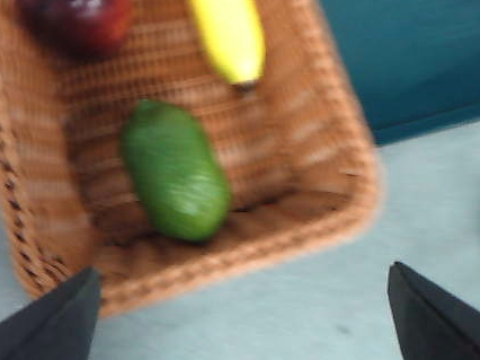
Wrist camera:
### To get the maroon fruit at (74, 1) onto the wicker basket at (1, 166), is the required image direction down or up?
down

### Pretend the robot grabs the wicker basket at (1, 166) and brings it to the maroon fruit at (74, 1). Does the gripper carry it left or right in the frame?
right

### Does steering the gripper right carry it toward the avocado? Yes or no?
no

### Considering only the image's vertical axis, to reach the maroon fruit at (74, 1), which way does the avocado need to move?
up

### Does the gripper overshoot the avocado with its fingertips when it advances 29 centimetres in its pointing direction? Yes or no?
yes

